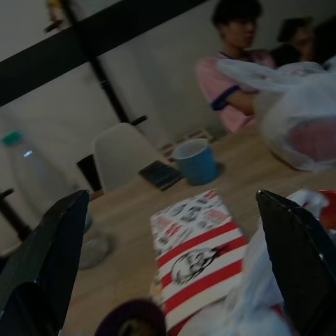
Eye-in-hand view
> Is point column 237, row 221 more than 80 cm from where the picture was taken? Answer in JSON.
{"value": false}
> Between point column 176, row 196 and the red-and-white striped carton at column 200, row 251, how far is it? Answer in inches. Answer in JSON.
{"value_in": 9.6}
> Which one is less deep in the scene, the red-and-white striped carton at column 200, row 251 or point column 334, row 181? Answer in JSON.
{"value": "red-and-white striped carton at column 200, row 251"}
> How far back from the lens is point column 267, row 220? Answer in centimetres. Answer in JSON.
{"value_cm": 10.4}
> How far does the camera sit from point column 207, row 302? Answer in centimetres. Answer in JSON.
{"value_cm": 29.8}
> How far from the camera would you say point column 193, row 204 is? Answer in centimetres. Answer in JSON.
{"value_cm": 48.6}
